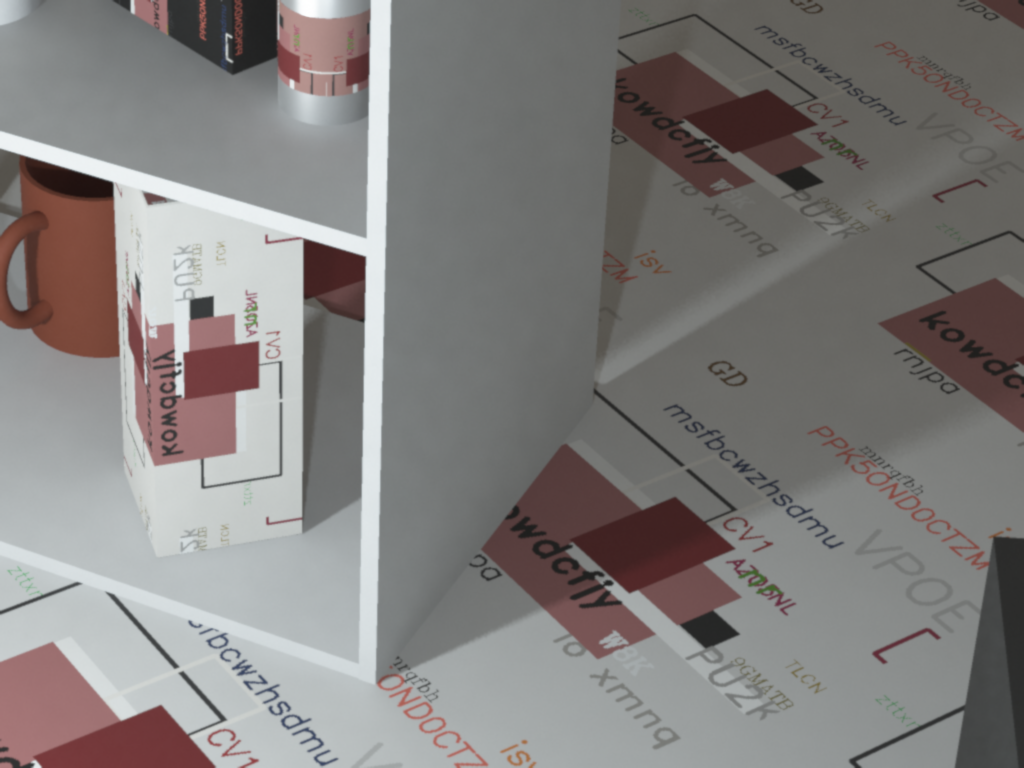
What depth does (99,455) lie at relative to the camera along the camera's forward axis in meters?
1.564

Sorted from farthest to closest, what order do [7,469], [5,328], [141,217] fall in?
[5,328] → [7,469] → [141,217]

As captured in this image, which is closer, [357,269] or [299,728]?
[299,728]

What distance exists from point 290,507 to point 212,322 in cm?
12.0

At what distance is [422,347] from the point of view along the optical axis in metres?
1.378

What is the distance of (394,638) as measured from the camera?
1451 mm

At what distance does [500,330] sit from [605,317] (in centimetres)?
23.9

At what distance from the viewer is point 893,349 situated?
5.528 feet

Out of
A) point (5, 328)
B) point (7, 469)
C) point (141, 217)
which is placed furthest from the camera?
point (5, 328)

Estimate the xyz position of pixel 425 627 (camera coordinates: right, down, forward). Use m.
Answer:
(-0.041, 0.115, 1.480)

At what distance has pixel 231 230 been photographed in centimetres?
140.5

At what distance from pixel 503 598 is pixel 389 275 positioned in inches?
9.43

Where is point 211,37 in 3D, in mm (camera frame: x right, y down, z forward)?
(-136, -156, 1412)

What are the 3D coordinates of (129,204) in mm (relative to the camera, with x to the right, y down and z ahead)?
(-174, -82, 1424)

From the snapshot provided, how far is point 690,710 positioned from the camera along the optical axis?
4.723ft

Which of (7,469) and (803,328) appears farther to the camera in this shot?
(803,328)

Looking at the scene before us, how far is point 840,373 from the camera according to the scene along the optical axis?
1664 millimetres

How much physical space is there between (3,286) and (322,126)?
276 millimetres

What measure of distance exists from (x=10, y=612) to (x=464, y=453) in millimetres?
227

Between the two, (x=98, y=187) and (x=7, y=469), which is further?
(x=98, y=187)

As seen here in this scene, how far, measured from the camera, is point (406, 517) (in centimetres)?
142.0

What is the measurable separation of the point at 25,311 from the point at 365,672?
0.303m

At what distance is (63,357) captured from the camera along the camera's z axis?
1.631 m
